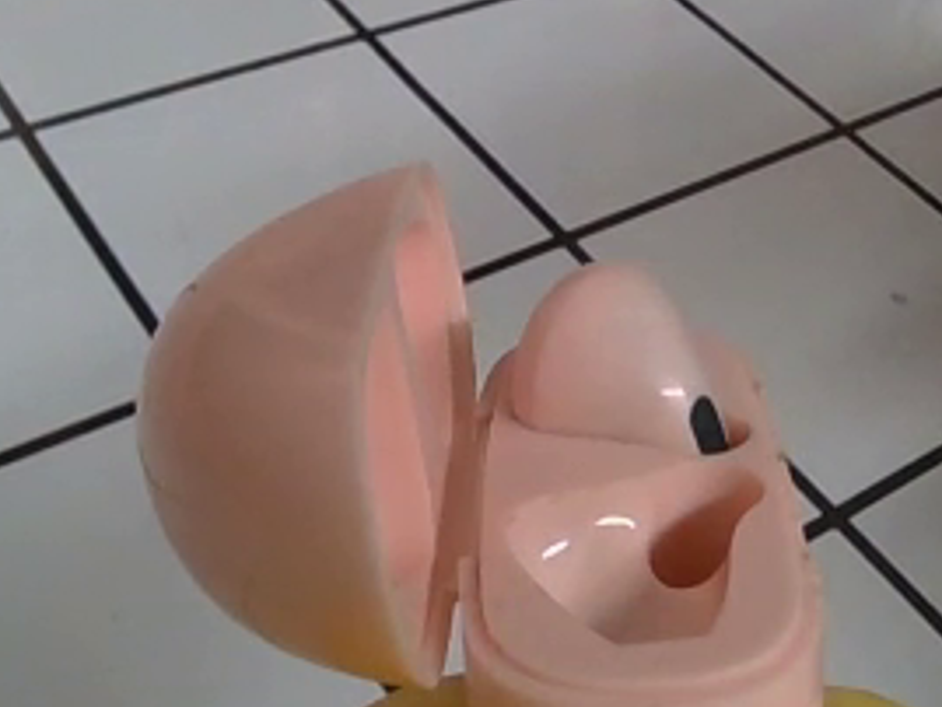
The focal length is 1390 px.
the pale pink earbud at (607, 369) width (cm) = 1.2
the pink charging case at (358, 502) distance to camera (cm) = 7.7
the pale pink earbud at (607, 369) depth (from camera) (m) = 0.091
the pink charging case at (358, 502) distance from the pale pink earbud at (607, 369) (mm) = 21
